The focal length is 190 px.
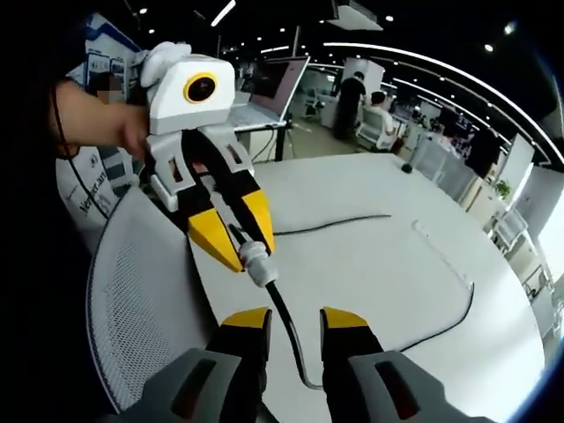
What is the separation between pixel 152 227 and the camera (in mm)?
258

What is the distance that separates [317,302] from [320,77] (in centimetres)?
563.9

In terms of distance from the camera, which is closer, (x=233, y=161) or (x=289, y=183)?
(x=233, y=161)

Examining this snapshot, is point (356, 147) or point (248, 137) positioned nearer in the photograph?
point (248, 137)

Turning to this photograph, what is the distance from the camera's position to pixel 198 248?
0.334 m

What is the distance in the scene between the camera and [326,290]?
313mm

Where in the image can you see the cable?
(286,325)

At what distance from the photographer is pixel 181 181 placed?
0.116 m

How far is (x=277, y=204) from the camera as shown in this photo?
469 millimetres

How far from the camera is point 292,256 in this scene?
360 millimetres

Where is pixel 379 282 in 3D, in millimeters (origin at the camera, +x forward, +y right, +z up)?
(336, 184, -130)

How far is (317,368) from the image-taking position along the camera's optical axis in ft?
0.684

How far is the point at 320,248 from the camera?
38.3 cm

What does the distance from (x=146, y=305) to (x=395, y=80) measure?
645.5 centimetres

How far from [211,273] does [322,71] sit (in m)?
5.842

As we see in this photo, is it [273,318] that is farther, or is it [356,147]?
[356,147]

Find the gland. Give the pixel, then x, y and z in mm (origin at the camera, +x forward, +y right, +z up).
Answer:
[255, 261], at (116, -22, -27)

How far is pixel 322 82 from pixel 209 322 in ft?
18.612

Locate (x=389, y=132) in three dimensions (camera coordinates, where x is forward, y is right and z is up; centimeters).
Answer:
(213.6, 138.3, 119.9)
